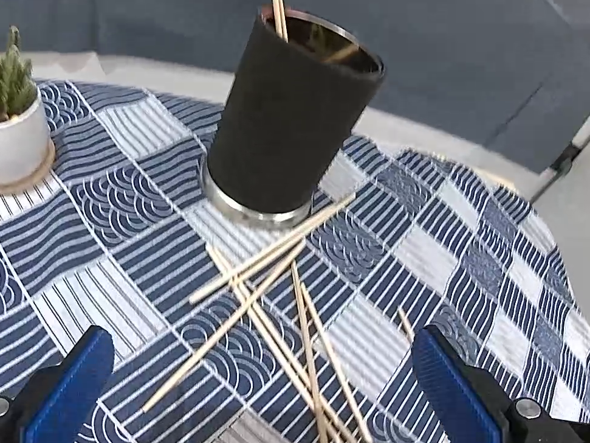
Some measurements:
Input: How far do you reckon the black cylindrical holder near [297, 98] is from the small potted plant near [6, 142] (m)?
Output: It comes to 0.214 meters.
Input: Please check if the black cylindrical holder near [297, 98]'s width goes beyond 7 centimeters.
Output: yes
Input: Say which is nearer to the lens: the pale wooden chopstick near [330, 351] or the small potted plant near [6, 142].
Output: The small potted plant is nearer.
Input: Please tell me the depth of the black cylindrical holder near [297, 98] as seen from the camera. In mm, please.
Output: Roughly 242 millimeters.
